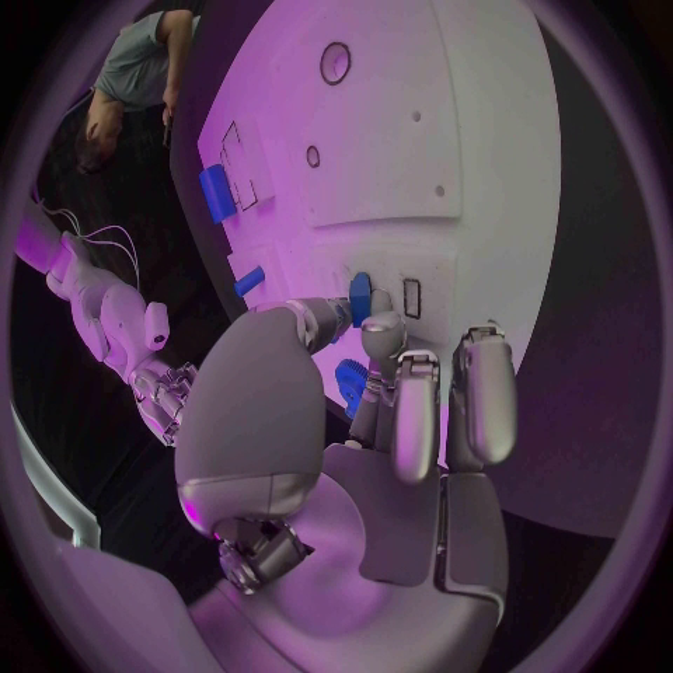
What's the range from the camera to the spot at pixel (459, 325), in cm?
Around 11.0 cm.
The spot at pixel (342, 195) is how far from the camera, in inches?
Around 4.3 in.
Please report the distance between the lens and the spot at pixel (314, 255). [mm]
Around 160 mm.
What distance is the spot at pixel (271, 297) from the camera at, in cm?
Around 23.4 cm.
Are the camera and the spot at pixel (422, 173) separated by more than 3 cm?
Yes.
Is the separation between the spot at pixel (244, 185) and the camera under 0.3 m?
Yes.
